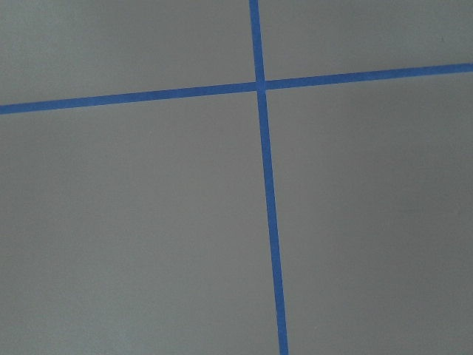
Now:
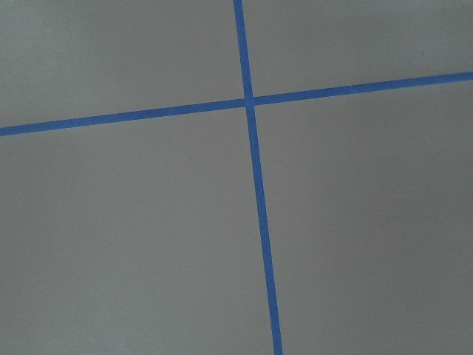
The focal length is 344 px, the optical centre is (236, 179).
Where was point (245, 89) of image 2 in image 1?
[257, 73]
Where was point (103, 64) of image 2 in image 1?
[107, 41]
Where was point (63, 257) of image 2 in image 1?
[61, 243]
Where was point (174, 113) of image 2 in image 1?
[181, 95]
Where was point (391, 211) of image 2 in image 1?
[404, 204]
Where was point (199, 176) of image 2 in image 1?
[206, 162]
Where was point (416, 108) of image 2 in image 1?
[434, 97]
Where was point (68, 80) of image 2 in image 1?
[70, 58]
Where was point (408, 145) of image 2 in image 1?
[424, 136]
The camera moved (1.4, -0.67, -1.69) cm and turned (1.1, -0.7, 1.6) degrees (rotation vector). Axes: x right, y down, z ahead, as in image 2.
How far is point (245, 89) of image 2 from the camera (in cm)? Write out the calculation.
In image 1: (257, 73)
Lens distortion: small
With the camera's turn undone = (257, 73) rotated by (-1.1, 0.7, -1.6) degrees = (258, 80)
Shift in x = 258 - 245 = 13 px
Pixels from centre = 258 - 236 = 22 px
Depth = (focal length * move right - pixels from centre * move ahead) / shift = (344 * 1.4 - 22 * (-1.69)) / 13 = (481.6 - (-37.18)) / 13 = 518.78 / 13 = 39.9 cm
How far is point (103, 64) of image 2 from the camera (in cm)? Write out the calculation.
In image 1: (107, 41)
Lens distortion: small
With the camera's turn undone = (107, 41) rotated by (-1.1, 0.7, -1.6) degrees = (109, 53)
Shift in y = 53 - 64 = -11 px
Pixels from centre = 53 - 179 = -126 px
Depth = (focal length * move down - pixels from centre * move ahead) / shift = (344 * (-0.67) - (-126) * (-1.69)) / (-11) = (-230.48 - 212.94) / (-11) = -443.42 / (-11) = 40.3 cm
